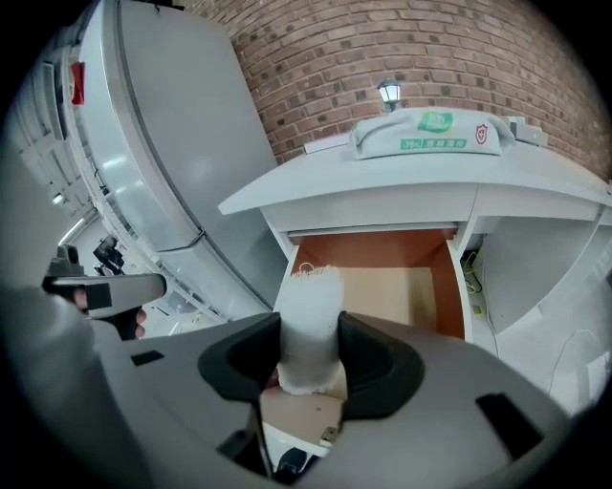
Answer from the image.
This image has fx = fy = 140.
[request] Camera distance of the surface at (311,136)?
[reply] roughly 22 in
[request] Which has the larger distance to the camera, the surface at (331,244) or the surface at (424,179)?
[reply] the surface at (331,244)
[request] What's the spatial distance between the surface at (424,179) and the surface at (291,324)?
[reply] roughly 5 in
[request] From the camera, how far is the surface at (291,324)?
[reply] roughly 3 in
[request] Guess how far the surface at (383,263) is from the lens.
[reply] roughly 11 in
[request] depth from camera for the surface at (367,178)
[reply] roughly 4 in
[request] Compute the depth of the surface at (318,281) in camera coordinates.
[reply] roughly 4 in
[request] The surface at (331,244) is how far from the surface at (383,263)?
[reply] roughly 5 in
